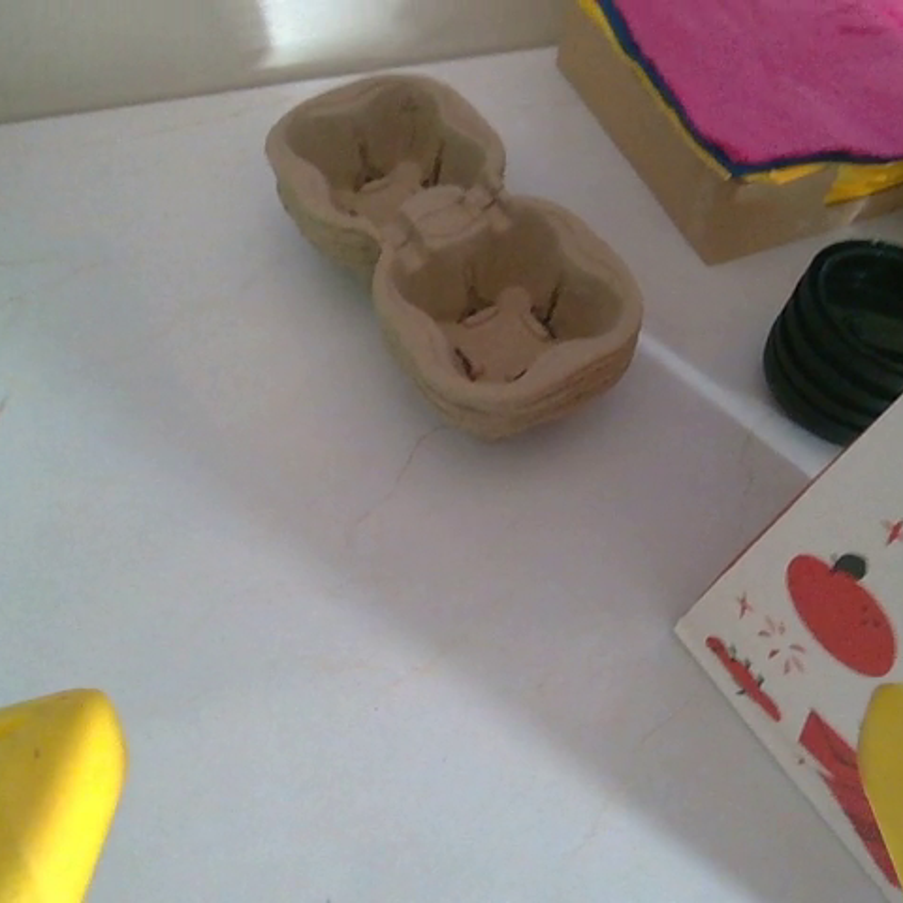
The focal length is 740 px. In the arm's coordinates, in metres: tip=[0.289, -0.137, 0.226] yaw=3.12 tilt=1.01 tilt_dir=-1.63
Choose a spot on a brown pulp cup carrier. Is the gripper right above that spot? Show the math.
Brown pulp cup carrier: pixel (506, 309)
Spot straight below the gripper: (462, 846)
Offset right in the image ≈ 0.021 m
Offset up in the image ≈ 0.232 m
Image right, in the arm's axes = (cos(yaw), sin(yaw)) = (cos(3.12), sin(3.12)) = (-1.000, 0.022)
Image up, in the arm's axes = (-sin(yaw), cos(yaw)) = (-0.022, -1.000)
Move = offset right × image right + offset up × image up = 0.021 × (-1.000, 0.022) + 0.232 × (-0.022, -1.000) = (-0.026, -0.232) m
Goal = tip + move = (0.289, -0.137) + (-0.026, -0.232) = (0.263, -0.369) m
Length of the move = √((-0.026)² + (-0.232)²) = 0.233 m
Lined up (within 0.02 m)? 0.233 ≥ 0.02, so no
